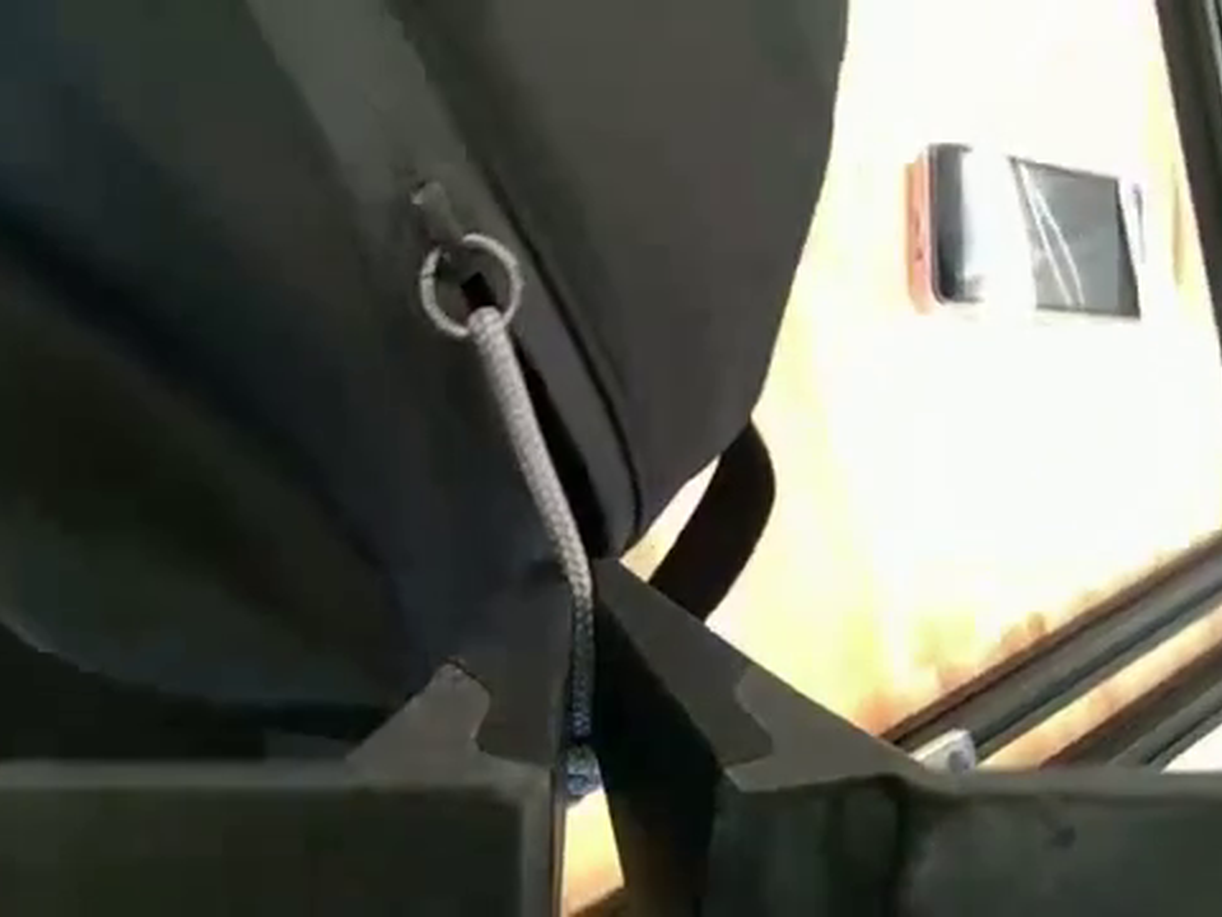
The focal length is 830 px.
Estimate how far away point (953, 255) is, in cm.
35.1
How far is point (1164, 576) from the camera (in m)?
0.40
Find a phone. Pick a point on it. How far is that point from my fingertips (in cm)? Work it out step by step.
Where the fingertips would meet: at (580, 601), depth ≈ 10.9 cm
Phone: at (1024, 227), depth ≈ 36.8 cm
Forward = object depth - fingertip depth = 36.8 - 10.9 = 25.9 cm
Right of the fingertips ≈ 22.5 cm
Down from the fingertips ≈ -12.3 cm
Straight-line distance = √(forward² + right² + down²) = √(25.9² + 22.5² + (-12.3)²) = 36.4 cm
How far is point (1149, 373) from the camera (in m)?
0.40
